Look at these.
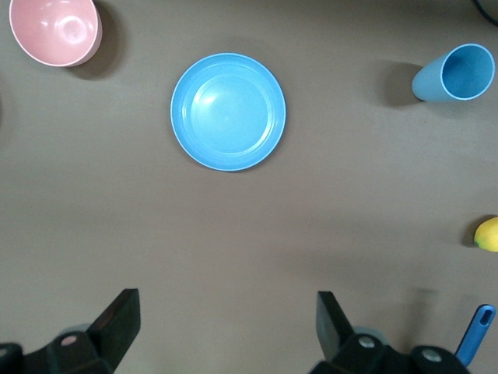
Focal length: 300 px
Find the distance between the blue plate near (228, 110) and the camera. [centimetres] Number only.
54
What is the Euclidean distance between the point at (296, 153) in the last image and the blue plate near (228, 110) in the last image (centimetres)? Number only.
14
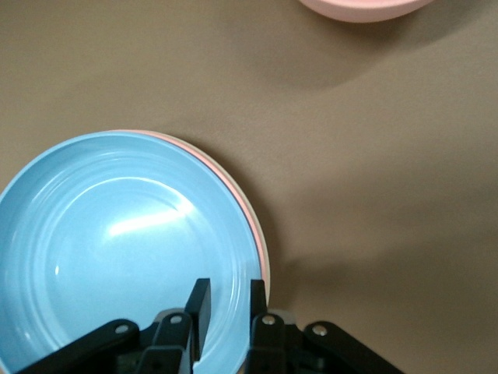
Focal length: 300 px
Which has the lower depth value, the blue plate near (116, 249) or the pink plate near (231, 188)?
pink plate
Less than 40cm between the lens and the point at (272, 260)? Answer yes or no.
yes
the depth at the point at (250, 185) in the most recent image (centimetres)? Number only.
22
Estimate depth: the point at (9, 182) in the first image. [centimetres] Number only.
56
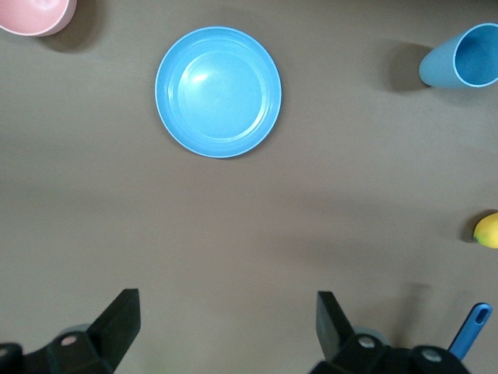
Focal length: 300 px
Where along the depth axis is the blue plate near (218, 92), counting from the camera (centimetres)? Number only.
49
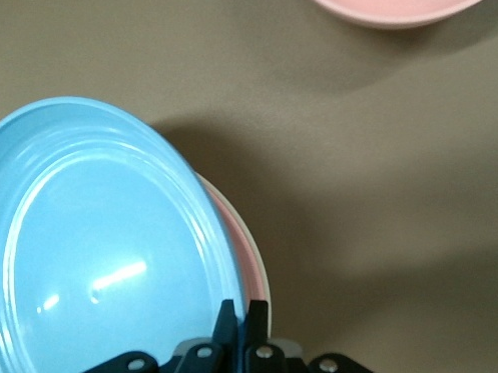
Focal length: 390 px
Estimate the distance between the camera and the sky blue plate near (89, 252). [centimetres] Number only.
18
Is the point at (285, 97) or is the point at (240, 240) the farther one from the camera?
point at (285, 97)
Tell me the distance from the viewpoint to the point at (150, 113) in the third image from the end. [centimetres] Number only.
23
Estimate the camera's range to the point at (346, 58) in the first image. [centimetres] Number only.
53
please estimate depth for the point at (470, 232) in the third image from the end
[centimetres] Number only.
19
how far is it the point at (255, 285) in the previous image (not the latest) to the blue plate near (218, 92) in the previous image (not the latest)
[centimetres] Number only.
36
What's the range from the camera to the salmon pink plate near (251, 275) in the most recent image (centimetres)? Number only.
17
